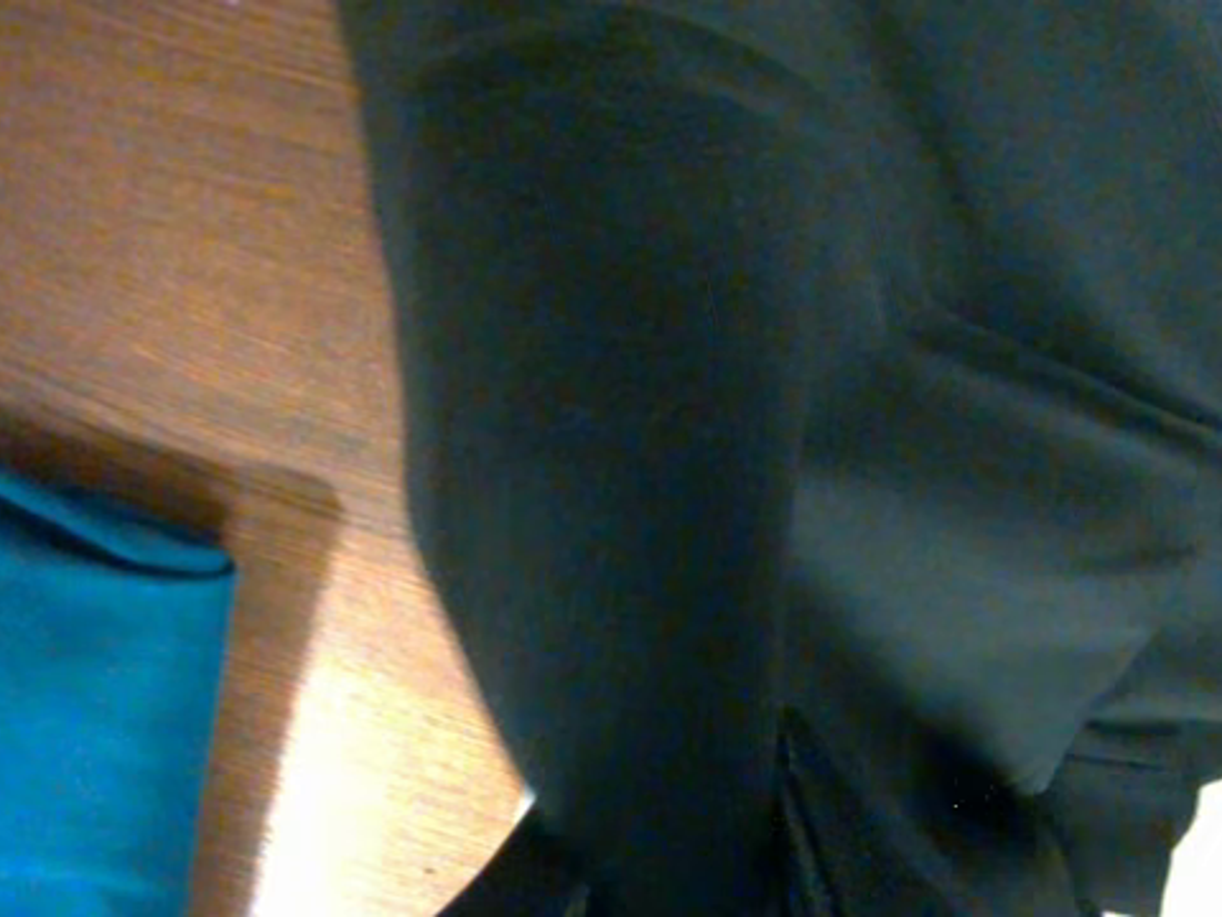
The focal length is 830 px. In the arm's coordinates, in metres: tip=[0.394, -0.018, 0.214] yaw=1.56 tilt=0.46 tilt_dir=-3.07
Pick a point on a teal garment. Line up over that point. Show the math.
Teal garment: at (59, 597)
Spot straight below the gripper: (728, 548)
Error right in the picture ≈ -0.230 m
Error up in the picture ≈ -0.015 m
Picture right, in the arm's axes = (cos(yaw), sin(yaw)) = (cos(1.56), sin(1.56)) = (0.011, 1.000)
Picture up, in the arm's axes = (-sin(yaw), cos(yaw)) = (-1.000, 0.011)
Move = error right × picture right + error up × picture up = -0.230 × (0.011, 1.000) + (-0.015) × (-1.000, 0.011) = (0.012, -0.230) m
Target = tip + move = (0.394, -0.018) + (0.012, -0.230) = (0.406, -0.248) m
Length of the move = √(0.012² + (-0.230)²) = 0.230 m
Lined up before moving (within 0.02 m)? 0.230 ≥ 0.02, so no
